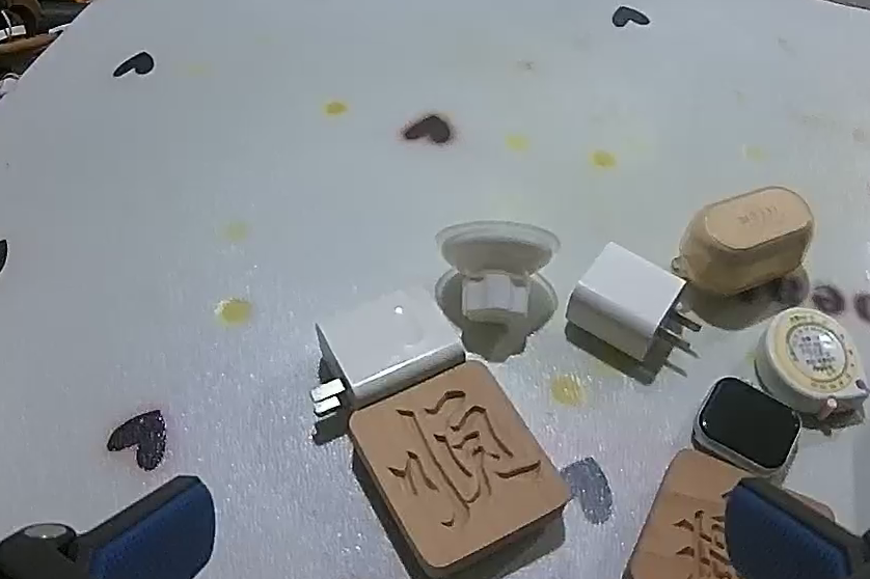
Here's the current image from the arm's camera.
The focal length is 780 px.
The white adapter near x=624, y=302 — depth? Roughly 34.1 cm
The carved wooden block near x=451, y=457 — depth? Roughly 30.2 cm
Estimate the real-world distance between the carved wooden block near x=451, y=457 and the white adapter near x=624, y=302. Roughly 10.5 cm
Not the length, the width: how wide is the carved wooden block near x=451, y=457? Roughly 6.3 cm
